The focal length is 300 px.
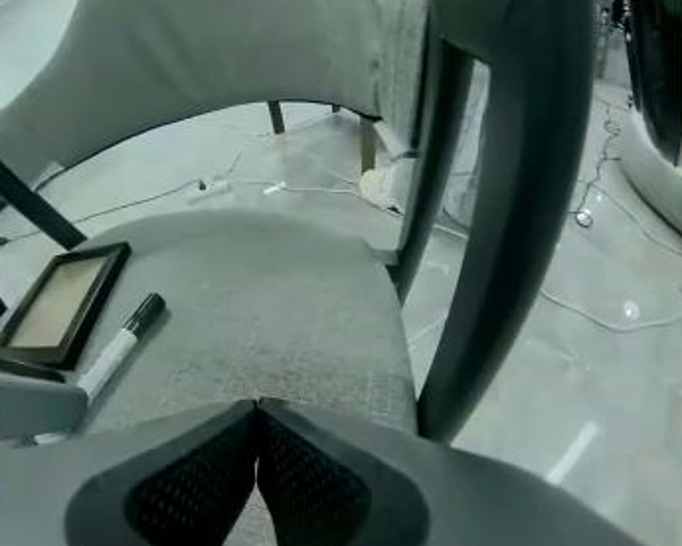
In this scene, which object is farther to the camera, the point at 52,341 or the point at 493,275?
the point at 52,341

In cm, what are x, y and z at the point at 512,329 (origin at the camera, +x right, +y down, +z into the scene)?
(6.0, 1.9, 10.2)

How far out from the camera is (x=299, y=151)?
4.449 ft

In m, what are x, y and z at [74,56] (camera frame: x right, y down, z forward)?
(-0.311, -0.271, 0.218)

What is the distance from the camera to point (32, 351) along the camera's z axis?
16.2cm

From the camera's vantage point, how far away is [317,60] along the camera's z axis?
247 mm

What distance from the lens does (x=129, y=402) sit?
0.509 ft

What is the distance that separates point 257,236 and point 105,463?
0.245 m

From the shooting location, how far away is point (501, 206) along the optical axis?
0.091 m

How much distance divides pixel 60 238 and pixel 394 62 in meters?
0.458

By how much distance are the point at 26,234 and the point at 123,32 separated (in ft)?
5.910

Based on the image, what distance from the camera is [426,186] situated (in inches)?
7.94

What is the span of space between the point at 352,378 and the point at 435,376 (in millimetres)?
50

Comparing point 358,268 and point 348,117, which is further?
point 348,117

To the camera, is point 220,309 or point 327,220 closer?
point 220,309

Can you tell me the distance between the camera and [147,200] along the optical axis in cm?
119.2

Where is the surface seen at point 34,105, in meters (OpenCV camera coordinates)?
(-0.357, -0.205, 0.208)

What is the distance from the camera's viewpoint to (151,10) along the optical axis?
233 mm

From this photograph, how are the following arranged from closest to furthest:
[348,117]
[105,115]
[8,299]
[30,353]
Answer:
[30,353] → [105,115] → [8,299] → [348,117]

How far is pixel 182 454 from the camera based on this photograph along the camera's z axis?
0.064m

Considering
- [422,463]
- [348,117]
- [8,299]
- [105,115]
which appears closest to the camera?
[422,463]

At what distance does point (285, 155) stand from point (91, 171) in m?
1.563

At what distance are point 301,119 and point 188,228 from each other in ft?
5.201
